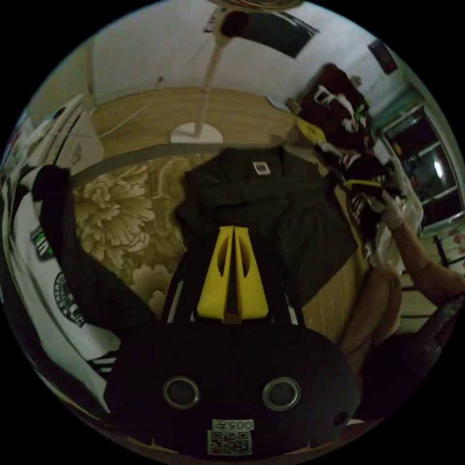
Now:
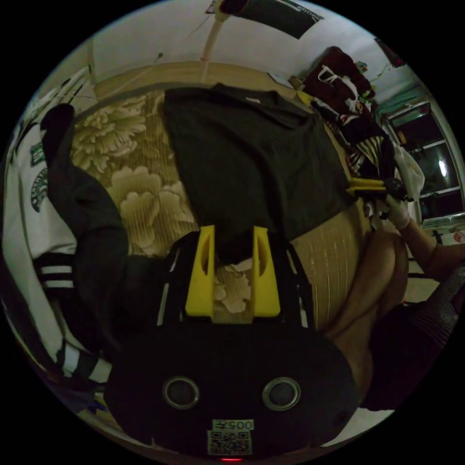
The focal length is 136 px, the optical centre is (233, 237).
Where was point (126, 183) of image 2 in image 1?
[149, 281]
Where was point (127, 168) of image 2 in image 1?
[146, 266]
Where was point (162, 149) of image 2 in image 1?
[176, 246]
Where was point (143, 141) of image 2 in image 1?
[155, 234]
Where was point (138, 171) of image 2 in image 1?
[158, 270]
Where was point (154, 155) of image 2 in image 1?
[170, 253]
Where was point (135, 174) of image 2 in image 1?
[156, 273]
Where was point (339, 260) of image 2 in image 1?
[335, 310]
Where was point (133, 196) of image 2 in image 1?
[158, 294]
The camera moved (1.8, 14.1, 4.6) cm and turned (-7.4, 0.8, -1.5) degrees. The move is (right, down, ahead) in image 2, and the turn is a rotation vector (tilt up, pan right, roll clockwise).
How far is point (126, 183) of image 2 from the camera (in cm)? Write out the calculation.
Match in image 1: (149, 281)
Lens distortion: too large to triangulate
Depth ≈ 17.6 cm
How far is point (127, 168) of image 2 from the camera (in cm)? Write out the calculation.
Match in image 1: (146, 266)
Lens distortion: too large to triangulate
Depth ≈ 17.6 cm
